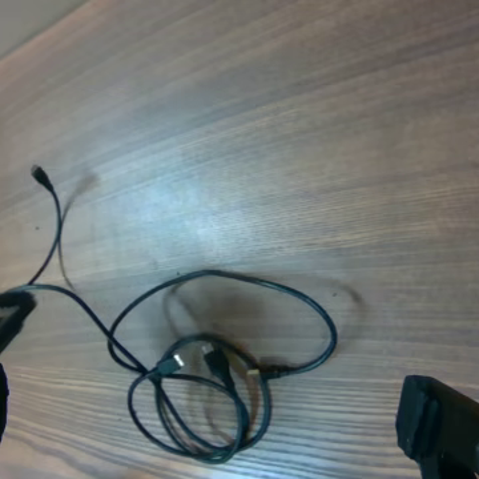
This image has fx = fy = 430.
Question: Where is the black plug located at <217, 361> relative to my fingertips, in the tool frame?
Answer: right 0.8 centimetres, then down 23.7 centimetres, then forward 29.1 centimetres

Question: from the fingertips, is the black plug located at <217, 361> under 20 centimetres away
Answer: no

